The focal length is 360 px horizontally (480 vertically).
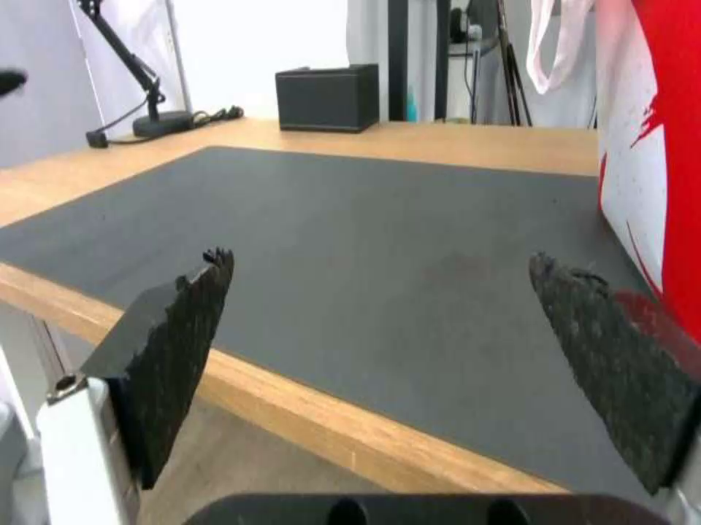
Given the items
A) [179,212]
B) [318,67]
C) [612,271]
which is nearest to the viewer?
[612,271]

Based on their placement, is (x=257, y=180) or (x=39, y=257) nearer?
(x=39, y=257)

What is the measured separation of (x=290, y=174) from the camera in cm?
55.6

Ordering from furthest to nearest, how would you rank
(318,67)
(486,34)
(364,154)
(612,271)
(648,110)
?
(486,34), (318,67), (364,154), (612,271), (648,110)

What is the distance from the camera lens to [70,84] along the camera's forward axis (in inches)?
43.63

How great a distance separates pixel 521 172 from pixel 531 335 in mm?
292

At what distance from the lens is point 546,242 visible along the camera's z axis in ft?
1.090

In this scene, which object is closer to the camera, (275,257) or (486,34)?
(275,257)

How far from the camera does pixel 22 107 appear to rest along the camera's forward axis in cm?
100.1

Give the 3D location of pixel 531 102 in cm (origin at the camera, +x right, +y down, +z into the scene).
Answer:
(139.9, -92.9, 271.2)

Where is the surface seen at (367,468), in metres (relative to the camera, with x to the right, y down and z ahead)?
(0.010, 0.088, 0.202)

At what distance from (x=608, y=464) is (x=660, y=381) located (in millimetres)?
121

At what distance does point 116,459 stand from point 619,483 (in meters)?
0.200

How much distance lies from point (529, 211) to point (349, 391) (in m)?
0.273

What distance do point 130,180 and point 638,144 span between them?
26.51 inches

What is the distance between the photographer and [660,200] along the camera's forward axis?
210 mm

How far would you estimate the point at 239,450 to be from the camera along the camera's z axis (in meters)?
1.163

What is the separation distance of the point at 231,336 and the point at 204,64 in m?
0.951

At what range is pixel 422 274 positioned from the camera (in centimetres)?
31.1

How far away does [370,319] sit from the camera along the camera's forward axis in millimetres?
273

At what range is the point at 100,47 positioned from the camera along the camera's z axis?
1113 millimetres

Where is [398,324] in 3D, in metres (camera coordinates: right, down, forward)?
(0.036, 0.034, 0.265)

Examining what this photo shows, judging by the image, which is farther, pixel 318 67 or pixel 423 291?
pixel 318 67
